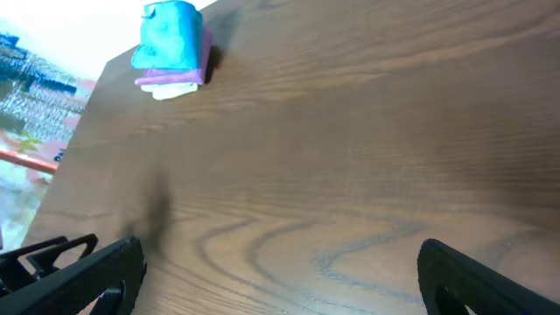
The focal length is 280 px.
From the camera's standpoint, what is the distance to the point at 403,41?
1.126 ft

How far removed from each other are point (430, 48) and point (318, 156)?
17.5 cm

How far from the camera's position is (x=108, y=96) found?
0.849m

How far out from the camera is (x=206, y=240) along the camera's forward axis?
15.63 inches

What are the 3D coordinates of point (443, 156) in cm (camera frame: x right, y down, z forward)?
(15.8, 0.0, 26.9)

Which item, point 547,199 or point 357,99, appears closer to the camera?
point 547,199

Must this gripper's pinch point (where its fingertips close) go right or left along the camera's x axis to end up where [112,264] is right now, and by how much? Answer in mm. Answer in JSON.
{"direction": "left", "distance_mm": 46}

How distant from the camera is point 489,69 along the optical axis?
276 mm

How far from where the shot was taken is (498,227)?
226 mm

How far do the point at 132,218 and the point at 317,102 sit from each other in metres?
0.396

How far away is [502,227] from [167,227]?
1.408 feet

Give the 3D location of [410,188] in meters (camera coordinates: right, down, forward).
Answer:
(0.129, 0.031, 0.275)

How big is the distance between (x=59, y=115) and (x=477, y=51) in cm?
131.0

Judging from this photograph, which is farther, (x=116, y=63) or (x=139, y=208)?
(x=116, y=63)

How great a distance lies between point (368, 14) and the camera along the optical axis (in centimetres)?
39.3

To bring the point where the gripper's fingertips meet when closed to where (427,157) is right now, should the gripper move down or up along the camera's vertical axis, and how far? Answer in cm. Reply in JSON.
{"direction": "up", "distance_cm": 3.3}

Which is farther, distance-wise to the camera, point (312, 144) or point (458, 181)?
point (312, 144)

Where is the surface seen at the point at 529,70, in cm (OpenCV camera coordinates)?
(23.0, -7.8, 25.7)

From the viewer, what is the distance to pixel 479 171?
0.814 ft

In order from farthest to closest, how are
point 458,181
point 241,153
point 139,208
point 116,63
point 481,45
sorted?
point 116,63 > point 139,208 > point 241,153 > point 481,45 > point 458,181

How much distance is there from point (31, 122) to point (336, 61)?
1161 mm

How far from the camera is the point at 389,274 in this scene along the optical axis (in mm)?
256

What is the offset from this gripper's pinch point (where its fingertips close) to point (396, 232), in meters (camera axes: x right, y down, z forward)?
(0.113, 0.037, 0.172)

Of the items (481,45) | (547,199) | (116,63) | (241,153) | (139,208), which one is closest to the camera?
(547,199)

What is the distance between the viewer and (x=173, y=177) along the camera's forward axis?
499 mm

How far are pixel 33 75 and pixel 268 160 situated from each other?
1.121 m

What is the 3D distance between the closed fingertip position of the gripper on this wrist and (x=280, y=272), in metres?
0.242
